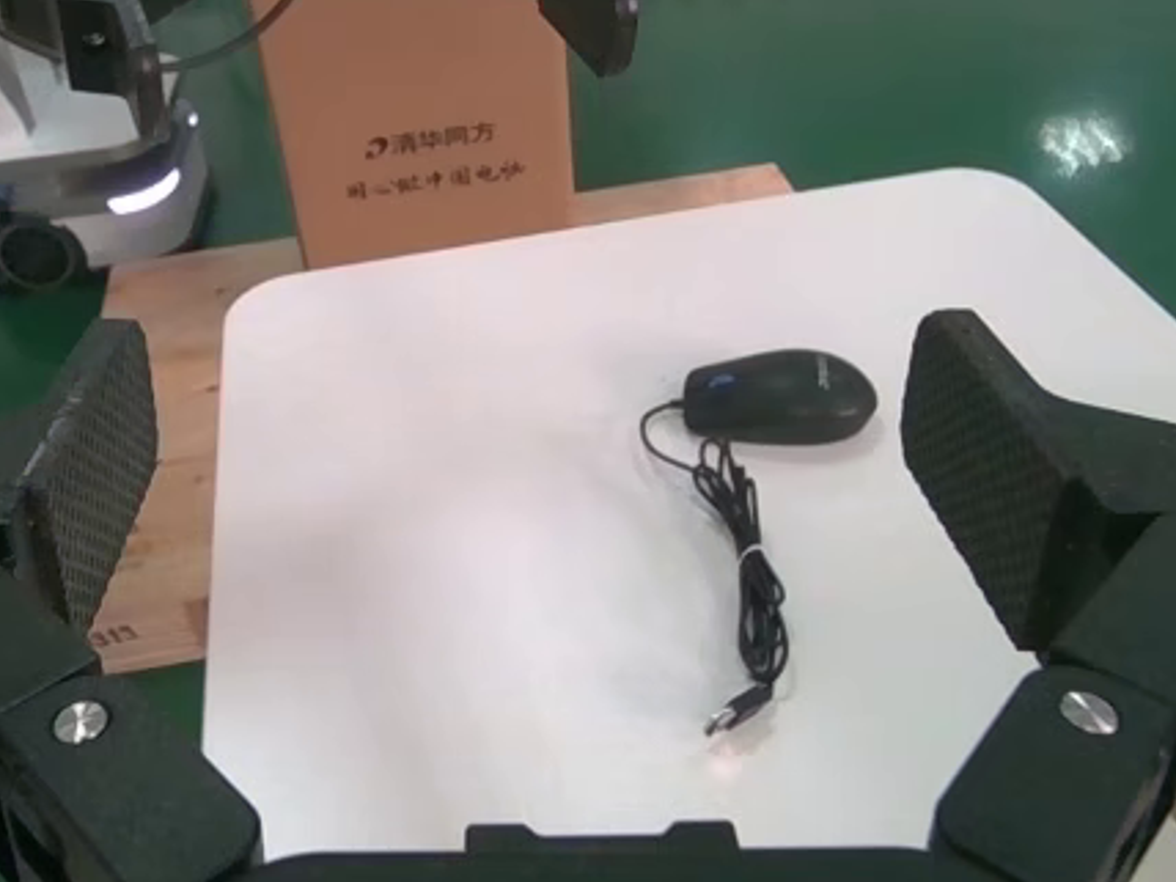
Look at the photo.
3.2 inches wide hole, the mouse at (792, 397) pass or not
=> yep
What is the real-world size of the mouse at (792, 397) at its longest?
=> 4.2 inches
